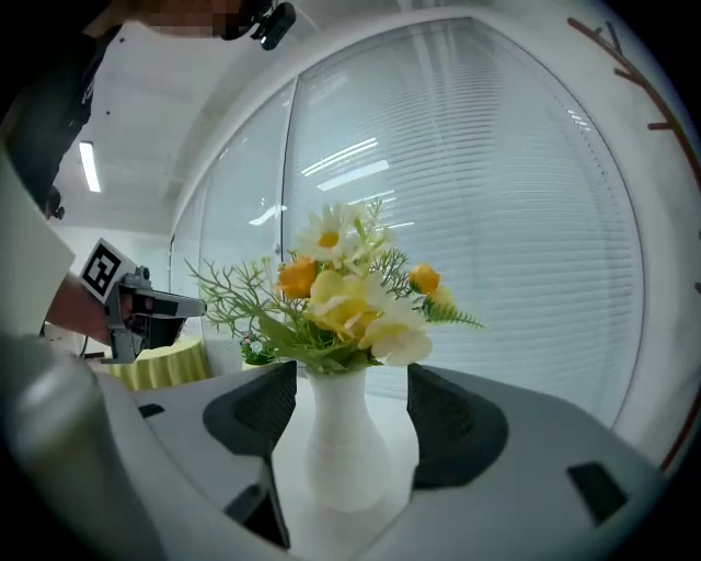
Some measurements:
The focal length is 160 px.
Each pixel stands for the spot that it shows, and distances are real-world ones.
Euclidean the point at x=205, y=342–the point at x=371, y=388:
48.2 inches
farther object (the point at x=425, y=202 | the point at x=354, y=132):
The point at x=354, y=132
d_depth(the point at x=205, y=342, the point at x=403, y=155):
22.7 inches
